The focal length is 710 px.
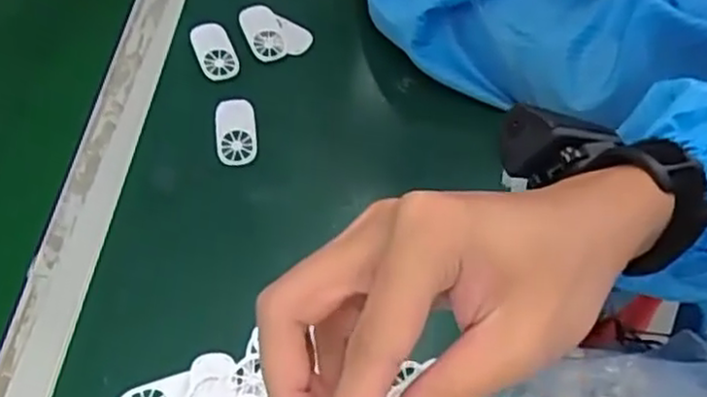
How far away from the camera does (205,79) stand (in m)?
0.564

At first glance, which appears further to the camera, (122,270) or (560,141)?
(122,270)

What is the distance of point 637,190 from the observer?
11.59 inches

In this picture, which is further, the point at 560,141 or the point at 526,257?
the point at 560,141

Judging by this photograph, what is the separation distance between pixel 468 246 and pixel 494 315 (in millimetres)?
28

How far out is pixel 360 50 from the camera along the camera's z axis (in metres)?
0.590

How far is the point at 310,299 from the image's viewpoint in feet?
0.803

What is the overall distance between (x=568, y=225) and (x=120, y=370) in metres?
0.303

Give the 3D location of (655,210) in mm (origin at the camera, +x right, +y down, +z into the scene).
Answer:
(124, 5, 294)

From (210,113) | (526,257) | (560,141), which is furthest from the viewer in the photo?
(210,113)

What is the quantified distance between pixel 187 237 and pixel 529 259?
305mm

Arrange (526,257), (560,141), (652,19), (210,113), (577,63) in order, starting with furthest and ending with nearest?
(210,113)
(577,63)
(652,19)
(560,141)
(526,257)

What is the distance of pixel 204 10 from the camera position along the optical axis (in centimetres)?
60.1

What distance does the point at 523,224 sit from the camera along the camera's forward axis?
0.824 feet

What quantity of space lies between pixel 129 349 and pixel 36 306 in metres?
0.073

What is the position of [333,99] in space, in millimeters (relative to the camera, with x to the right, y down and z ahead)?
(-16, -78, 563)

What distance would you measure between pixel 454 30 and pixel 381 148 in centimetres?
10.4

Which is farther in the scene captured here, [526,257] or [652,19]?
[652,19]

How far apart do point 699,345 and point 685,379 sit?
0.075 ft

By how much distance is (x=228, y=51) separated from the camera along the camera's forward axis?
1.888 ft

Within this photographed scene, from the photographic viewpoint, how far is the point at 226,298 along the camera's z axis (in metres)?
0.470

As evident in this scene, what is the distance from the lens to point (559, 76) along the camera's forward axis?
19.88 inches

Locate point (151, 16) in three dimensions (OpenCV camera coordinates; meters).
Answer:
(-0.172, -0.155, 0.607)
